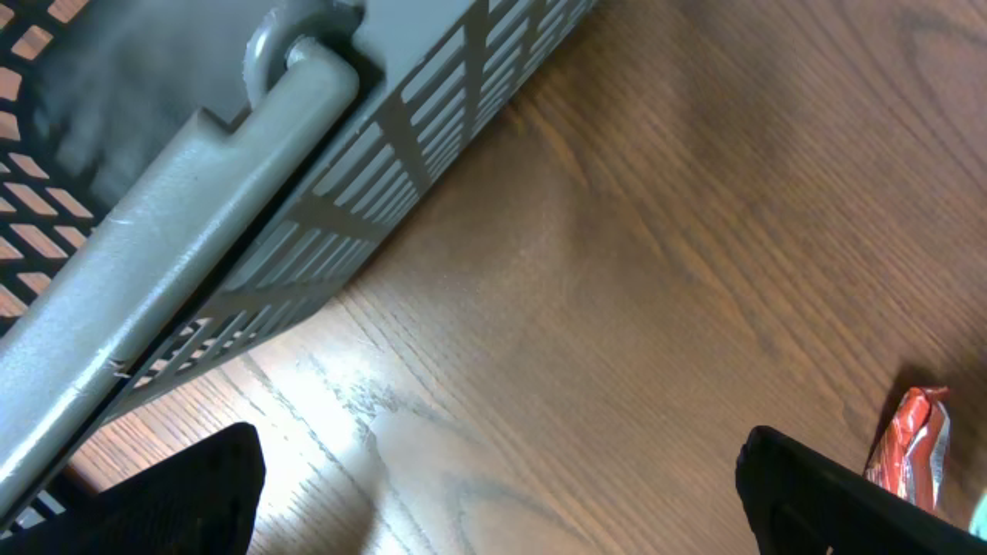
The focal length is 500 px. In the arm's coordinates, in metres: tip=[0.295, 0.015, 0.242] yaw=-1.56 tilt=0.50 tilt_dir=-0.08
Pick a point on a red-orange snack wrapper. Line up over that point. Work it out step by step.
Red-orange snack wrapper: at (902, 470)
Spot straight below the gripper: (476, 343)
Gap right in the image ≈ 0.281 m
Gap up in the image ≈ -0.079 m
Image right, in the arm's axes = (cos(yaw), sin(yaw)) = (cos(-1.56), sin(-1.56)) = (0.011, -1.000)
Image up, in the arm's axes = (-sin(yaw), cos(yaw)) = (1.000, 0.011)
Move = gap right × image right + gap up × image up = 0.281 × (0.011, -1.000) + (-0.079) × (1.000, 0.011) = (-0.076, -0.282) m
New position = tip + move = (0.295, 0.015) + (-0.076, -0.282) = (0.219, -0.267) m
Distance to move = √((-0.076)² + (-0.282)²) = 0.292 m
Already lined up (within 0.02 m)? 0.292 ≥ 0.02, so no
